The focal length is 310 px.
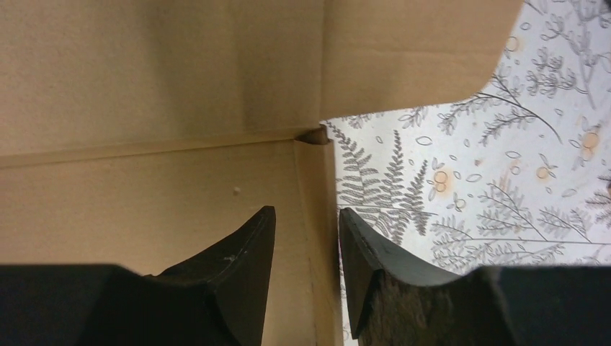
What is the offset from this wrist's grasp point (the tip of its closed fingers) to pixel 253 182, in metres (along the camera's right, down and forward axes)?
(-0.030, -0.015, 0.026)

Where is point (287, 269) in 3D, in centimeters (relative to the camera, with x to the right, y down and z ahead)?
(-1.3, 5.6, 18.8)

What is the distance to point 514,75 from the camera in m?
0.20

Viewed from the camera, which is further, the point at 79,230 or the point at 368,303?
the point at 79,230

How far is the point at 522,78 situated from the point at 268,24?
187 millimetres

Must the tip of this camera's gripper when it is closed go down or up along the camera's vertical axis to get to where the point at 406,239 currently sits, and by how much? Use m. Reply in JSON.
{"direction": "down", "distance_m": 0.023}

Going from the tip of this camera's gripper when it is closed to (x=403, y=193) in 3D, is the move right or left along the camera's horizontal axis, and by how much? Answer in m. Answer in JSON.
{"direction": "right", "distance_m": 0.060}

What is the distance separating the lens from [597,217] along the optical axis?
0.23 metres

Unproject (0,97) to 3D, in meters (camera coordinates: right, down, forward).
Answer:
(-0.091, -0.023, 0.091)

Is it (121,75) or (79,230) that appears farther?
(79,230)

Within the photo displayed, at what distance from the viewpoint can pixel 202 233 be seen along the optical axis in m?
0.17

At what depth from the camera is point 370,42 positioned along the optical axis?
0.10 meters

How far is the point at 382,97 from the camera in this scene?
4.21 inches

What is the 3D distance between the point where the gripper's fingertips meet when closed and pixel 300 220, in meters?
0.04

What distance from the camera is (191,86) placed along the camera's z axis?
0.10 m

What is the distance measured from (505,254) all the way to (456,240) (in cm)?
4.3

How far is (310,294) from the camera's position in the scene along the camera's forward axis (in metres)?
0.19

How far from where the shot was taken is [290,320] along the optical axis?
194 millimetres

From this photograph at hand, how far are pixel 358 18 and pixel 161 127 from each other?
0.07 m

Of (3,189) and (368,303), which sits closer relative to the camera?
(368,303)

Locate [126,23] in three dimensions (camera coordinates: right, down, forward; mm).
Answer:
(-49, -41, 83)

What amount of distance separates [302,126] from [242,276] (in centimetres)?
5.5

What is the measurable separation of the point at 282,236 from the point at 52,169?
12.4 centimetres

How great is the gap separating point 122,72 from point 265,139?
0.278 ft

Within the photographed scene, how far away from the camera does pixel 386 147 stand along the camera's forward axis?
7.44 inches
